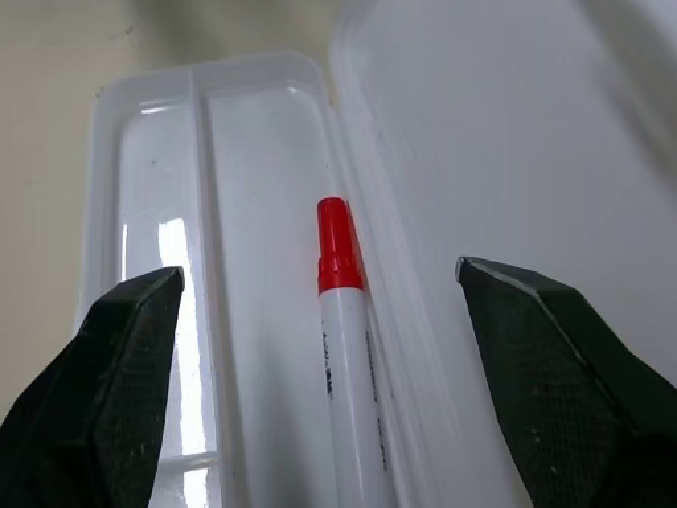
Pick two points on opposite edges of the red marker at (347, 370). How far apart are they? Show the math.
True span ≈ 1.3 cm
Endpoints: (325, 373), (371, 368)
Apparent span = √((371 - 325)² + (373 - 368)²) = 46 px
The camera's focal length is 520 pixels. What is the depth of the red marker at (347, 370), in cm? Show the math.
Depth = focal length · true span / apparent span = 520 · 1.3 / 46 = 14.7 cm
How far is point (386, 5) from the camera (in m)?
0.173
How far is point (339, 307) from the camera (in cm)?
15.4
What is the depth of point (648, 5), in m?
0.087
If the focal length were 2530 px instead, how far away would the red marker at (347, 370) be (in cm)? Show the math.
Depth = focal length · true span / apparent span = 2530 · 1.3 / 46 = 71.5 cm
